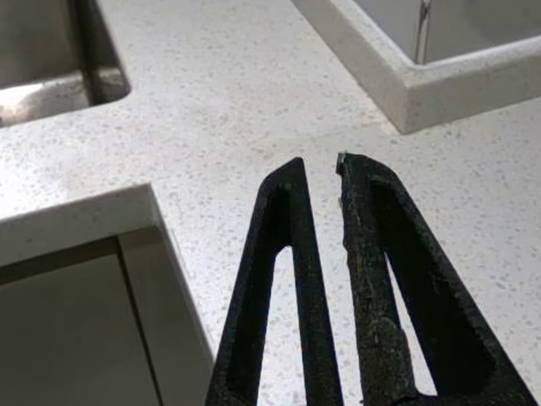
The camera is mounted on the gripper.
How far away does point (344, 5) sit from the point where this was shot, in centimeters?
57.0
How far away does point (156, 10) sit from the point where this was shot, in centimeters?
65.8
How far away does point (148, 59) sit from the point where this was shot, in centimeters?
60.2
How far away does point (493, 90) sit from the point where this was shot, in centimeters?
51.9
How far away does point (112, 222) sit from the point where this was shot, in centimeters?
50.4
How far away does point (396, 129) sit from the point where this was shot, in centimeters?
52.2
